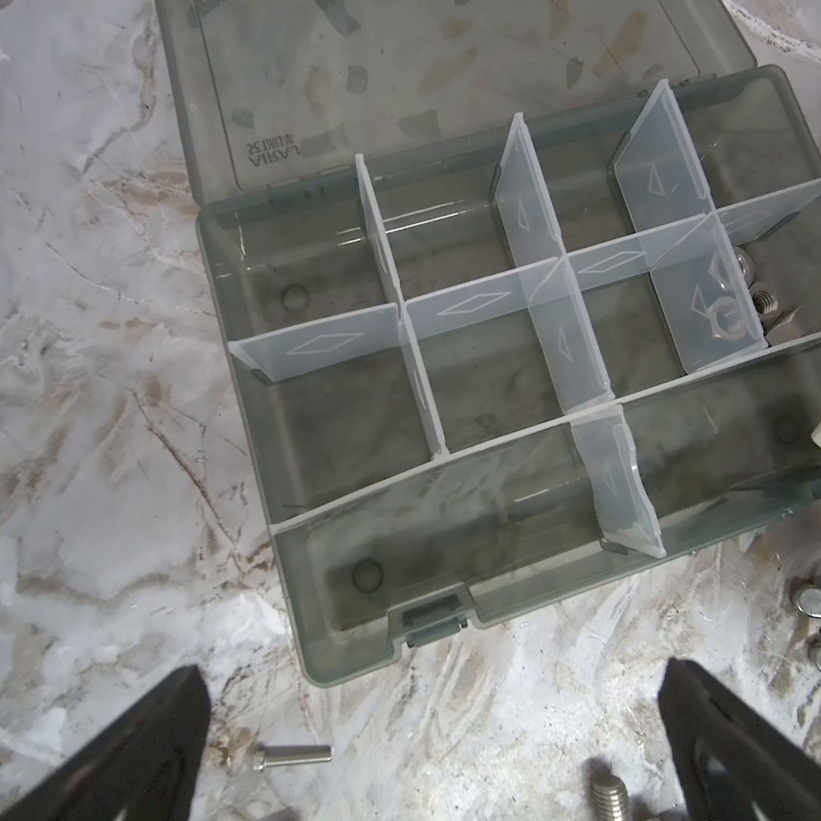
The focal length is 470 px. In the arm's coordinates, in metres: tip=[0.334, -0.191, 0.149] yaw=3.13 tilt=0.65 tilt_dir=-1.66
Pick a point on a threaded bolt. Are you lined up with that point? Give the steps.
Threaded bolt: pixel (607, 788)
Where the gripper would land if lowered straight down: (418, 601)
Error right in the picture ≈ 0.089 m
Error up in the picture ≈ -0.080 m
Picture right, in the arm's axes = (cos(yaw), sin(yaw)) = (cos(3.13), sin(3.13)) = (-1.000, 0.012)
Picture up, in the arm's axes = (-sin(yaw), cos(yaw)) = (-0.012, -1.000)
Move = error right × picture right + error up × picture up = 0.089 × (-1.000, 0.012) + (-0.080) × (-0.012, -1.000) = (-0.088, 0.081) m
Target = tip + move = (0.334, -0.191) + (-0.088, 0.081) = (0.246, -0.110) m
Length of the move = √((-0.088)² + 0.081²) = 0.120 m
Lined up (within 0.02 m)? 0.120 ≥ 0.02, so no
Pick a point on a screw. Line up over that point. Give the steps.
Screw: pixel (270, 757)
Where the gripper would land if lowered straight down: (418, 601)
Error right in the picture ≈ -0.068 m
Error up in the picture ≈ -0.068 m
Picture right, in the arm's axes = (cos(yaw), sin(yaw)) = (cos(3.13), sin(3.13)) = (-1.000, 0.012)
Picture up, in the arm's axes = (-sin(yaw), cos(yaw)) = (-0.012, -1.000)
Move = error right × picture right + error up × picture up = -0.068 × (-1.000, 0.012) + (-0.068) × (-0.012, -1.000) = (0.069, 0.067) m
Target = tip + move = (0.334, -0.191) + (0.069, 0.067) = (0.403, -0.124) m
Length of the move = √(0.069² + 0.067²) = 0.096 m
Already lined up (within 0.02 m)? 0.096 ≥ 0.02, so no
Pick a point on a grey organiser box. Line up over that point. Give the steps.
Grey organiser box: pixel (525, 406)
Where the gripper would land if lowered straight down: (418, 601)
Error right in the picture ≈ 0.058 m
Error up in the picture ≈ 0.091 m
Picture right, in the arm's axes = (cos(yaw), sin(yaw)) = (cos(3.13), sin(3.13)) = (-1.000, 0.012)
Picture up, in the arm's axes = (-sin(yaw), cos(yaw)) = (-0.012, -1.000)
Move = error right × picture right + error up × picture up = 0.058 × (-1.000, 0.012) + 0.091 × (-0.012, -1.000) = (-0.059, -0.090) m
Target = tip + move = (0.334, -0.191) + (-0.059, -0.090) = (0.275, -0.281) m
Length of the move = √((-0.059)² + (-0.090)²) = 0.108 m
Already lined up (within 0.02 m)? 0.108 ≥ 0.02, so no
